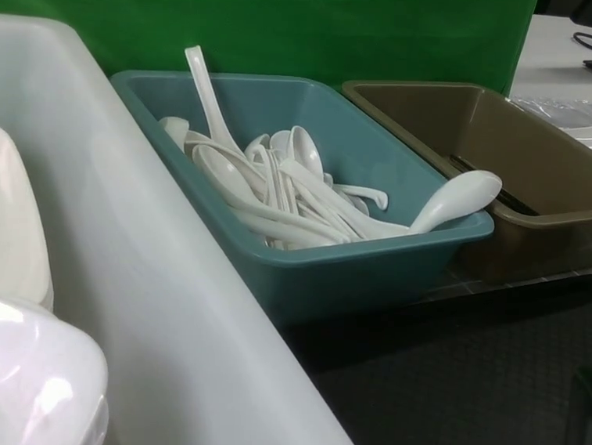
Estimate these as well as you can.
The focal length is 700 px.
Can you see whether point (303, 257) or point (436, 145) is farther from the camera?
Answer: point (436, 145)
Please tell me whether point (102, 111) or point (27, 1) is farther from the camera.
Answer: point (27, 1)
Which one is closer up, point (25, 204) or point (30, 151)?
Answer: point (25, 204)
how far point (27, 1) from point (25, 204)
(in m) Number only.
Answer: 0.201
